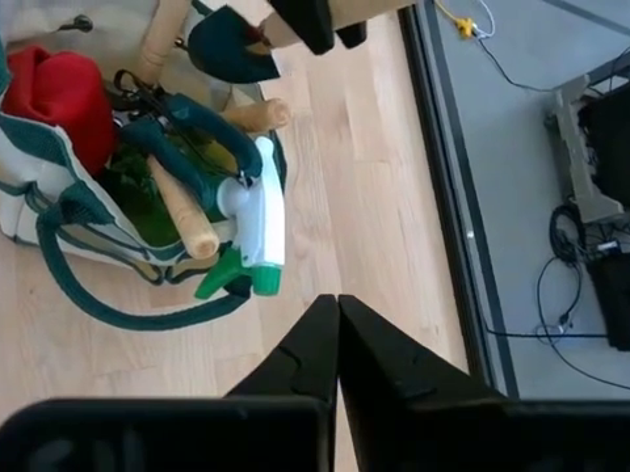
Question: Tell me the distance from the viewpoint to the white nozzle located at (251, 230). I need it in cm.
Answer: 23.6

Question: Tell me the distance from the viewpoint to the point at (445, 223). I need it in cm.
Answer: 52.6

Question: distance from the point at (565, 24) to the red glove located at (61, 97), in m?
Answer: 3.260

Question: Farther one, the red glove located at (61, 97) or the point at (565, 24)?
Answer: point at (565, 24)

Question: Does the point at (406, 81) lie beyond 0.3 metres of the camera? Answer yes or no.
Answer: yes

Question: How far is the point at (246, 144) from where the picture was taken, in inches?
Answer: 9.3

